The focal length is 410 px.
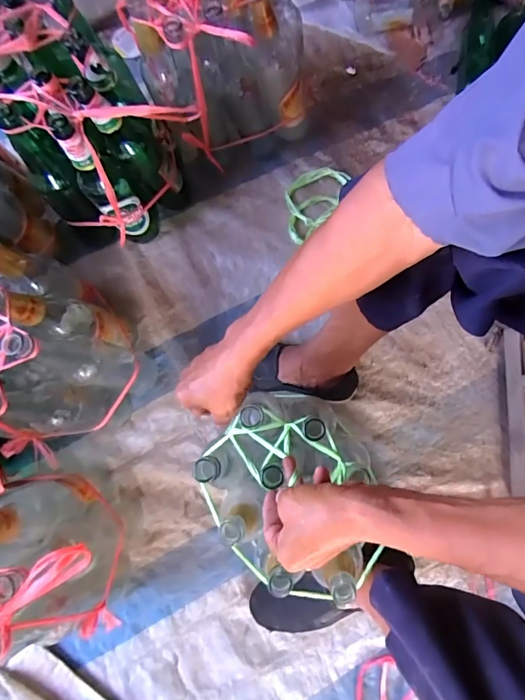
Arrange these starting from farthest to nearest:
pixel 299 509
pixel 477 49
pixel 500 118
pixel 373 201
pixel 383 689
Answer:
1. pixel 477 49
2. pixel 383 689
3. pixel 299 509
4. pixel 373 201
5. pixel 500 118

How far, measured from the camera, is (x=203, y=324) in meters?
0.733

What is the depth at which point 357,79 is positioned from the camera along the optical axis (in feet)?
2.608

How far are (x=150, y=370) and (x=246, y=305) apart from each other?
0.195 metres

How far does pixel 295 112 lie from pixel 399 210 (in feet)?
1.775

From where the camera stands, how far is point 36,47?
581 mm

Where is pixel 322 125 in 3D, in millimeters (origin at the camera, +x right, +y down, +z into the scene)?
(125, -428, 765)

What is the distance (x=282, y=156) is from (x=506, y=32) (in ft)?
1.736

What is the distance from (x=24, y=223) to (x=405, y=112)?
707 millimetres

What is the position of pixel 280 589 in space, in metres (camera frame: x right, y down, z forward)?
(0.024, 0.239, 0.411)

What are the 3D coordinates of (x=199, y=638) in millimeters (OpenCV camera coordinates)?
(-85, 442, 651)

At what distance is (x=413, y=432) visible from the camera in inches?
26.17

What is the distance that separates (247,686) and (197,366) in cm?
51.4

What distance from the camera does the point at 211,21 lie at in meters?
0.548

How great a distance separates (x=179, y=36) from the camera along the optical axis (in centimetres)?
55.0

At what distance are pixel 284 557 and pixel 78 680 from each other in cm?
50.9

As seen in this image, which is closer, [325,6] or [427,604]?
[427,604]

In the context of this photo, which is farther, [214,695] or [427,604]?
[214,695]

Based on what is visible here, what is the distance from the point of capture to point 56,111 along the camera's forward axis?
21.87 inches

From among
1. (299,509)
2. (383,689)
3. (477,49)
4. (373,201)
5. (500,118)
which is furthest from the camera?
(477,49)

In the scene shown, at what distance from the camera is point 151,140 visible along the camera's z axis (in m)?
0.661

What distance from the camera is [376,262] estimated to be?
31.2 centimetres

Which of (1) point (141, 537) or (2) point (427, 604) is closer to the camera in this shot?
(2) point (427, 604)
